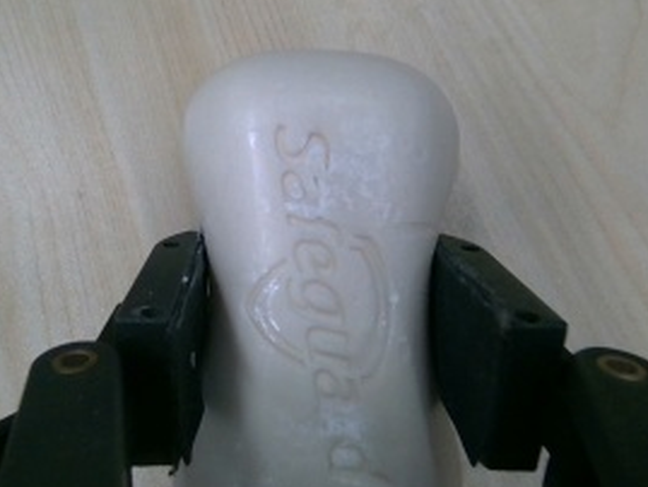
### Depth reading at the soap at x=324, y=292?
about 7.0 centimeters

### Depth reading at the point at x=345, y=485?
about 6.9 centimeters

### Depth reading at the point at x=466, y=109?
about 14.6 centimeters

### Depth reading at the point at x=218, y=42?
about 14.2 centimeters

